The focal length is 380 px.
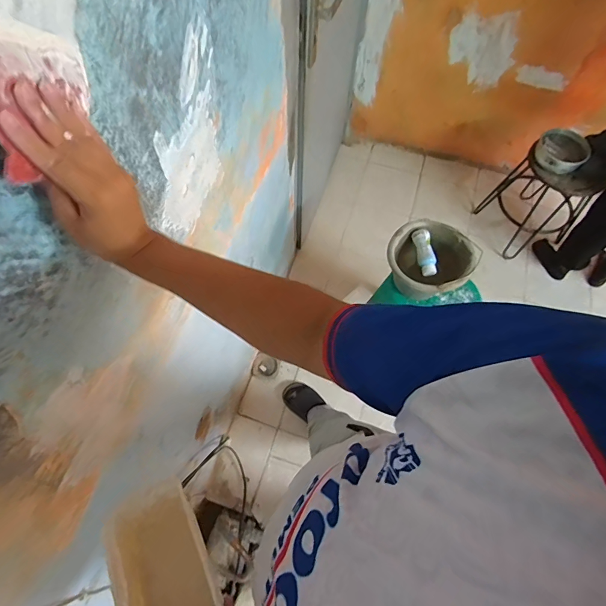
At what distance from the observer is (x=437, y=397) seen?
26.1 cm

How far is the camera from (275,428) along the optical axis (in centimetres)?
150.7

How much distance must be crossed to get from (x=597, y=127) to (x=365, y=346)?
1778 mm

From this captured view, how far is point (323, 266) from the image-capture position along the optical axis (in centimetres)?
174.2

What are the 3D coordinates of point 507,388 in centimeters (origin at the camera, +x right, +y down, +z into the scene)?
(12.0, 5.0, 22.6)

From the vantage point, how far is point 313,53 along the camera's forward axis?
1066 millimetres

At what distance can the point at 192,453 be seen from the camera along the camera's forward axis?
112.2cm

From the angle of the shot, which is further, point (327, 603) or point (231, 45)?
point (231, 45)

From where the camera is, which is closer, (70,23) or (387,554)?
(387,554)

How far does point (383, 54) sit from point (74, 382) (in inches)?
77.47

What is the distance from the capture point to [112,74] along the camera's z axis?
1.372ft

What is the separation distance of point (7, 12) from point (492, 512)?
0.475 metres

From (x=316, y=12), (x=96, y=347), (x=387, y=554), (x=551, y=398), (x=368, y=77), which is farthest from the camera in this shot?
(x=368, y=77)

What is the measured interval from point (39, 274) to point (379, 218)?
179.8 centimetres

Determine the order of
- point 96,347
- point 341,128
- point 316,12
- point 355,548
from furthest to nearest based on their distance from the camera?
1. point 341,128
2. point 316,12
3. point 96,347
4. point 355,548

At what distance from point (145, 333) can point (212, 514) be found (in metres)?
0.953

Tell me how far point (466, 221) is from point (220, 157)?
1613mm

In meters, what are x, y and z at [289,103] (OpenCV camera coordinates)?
(-0.038, -0.558, 1.070)

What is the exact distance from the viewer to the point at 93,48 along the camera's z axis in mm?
382

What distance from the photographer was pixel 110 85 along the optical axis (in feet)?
1.376

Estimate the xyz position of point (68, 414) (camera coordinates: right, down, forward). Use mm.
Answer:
(-323, 154, 529)

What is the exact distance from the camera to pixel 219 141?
2.372 ft

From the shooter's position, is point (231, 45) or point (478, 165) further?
point (478, 165)
